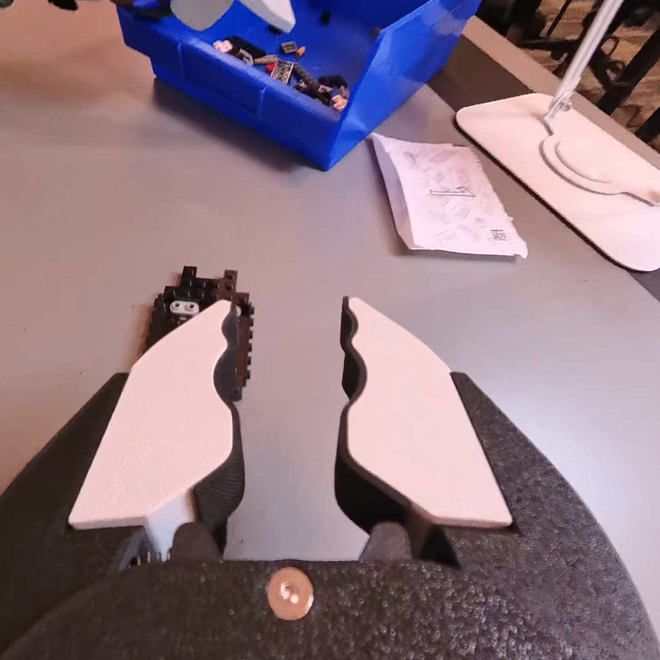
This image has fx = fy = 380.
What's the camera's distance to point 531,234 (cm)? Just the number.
32.2
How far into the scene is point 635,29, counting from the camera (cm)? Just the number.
271.2
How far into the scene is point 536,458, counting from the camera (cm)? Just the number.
7.7
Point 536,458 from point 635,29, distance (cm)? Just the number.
384.1
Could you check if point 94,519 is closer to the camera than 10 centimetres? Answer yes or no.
Yes.
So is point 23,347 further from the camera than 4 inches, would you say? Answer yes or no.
Yes.
